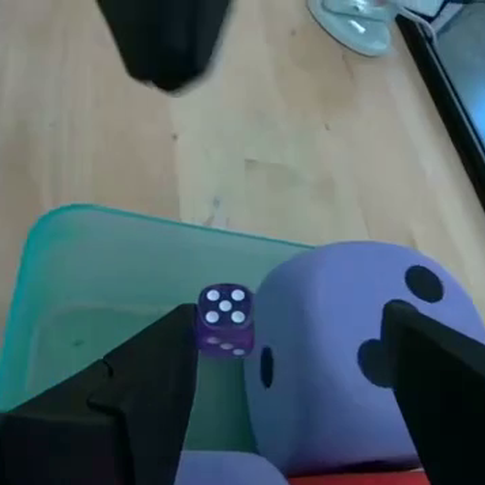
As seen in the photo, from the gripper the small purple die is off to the left.
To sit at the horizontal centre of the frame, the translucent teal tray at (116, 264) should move right.
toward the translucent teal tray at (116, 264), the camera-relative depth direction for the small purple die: farther
